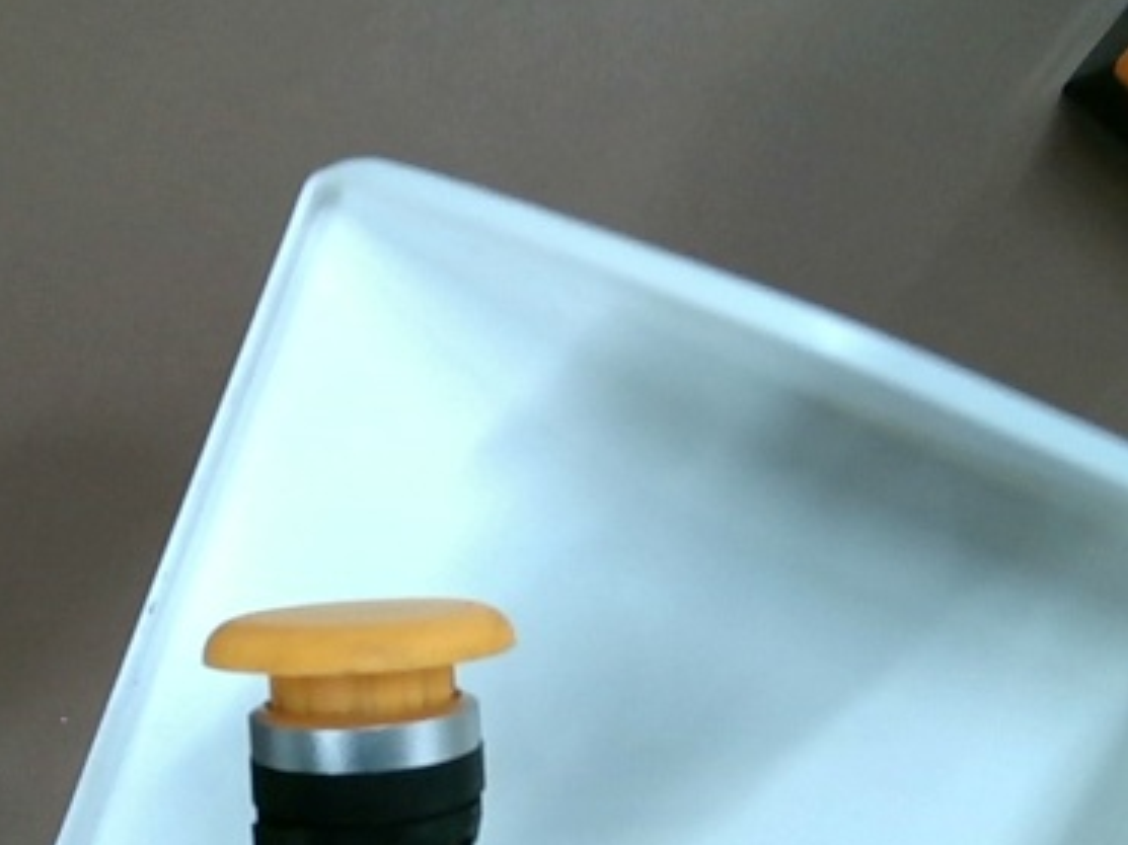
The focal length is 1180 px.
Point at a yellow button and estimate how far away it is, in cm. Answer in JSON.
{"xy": [345, 664], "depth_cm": 14.2}
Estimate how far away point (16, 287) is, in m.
0.412
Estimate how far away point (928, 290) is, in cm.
41.1
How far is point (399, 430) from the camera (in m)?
0.282
